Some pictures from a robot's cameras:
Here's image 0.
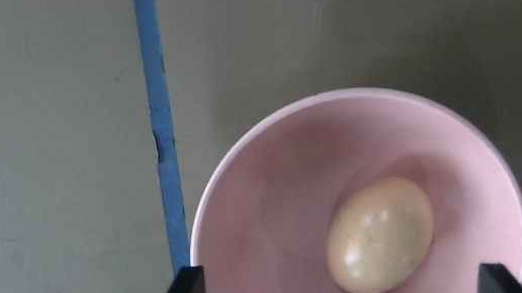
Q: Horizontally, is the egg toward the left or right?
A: Right.
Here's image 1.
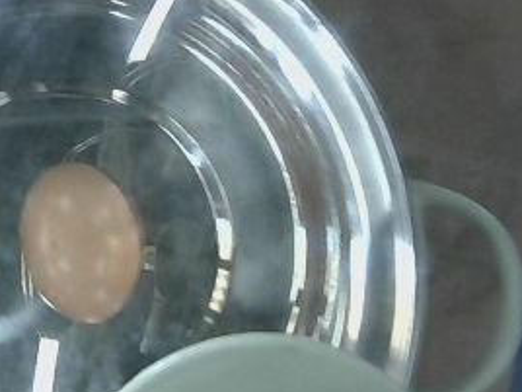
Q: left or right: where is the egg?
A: Left.
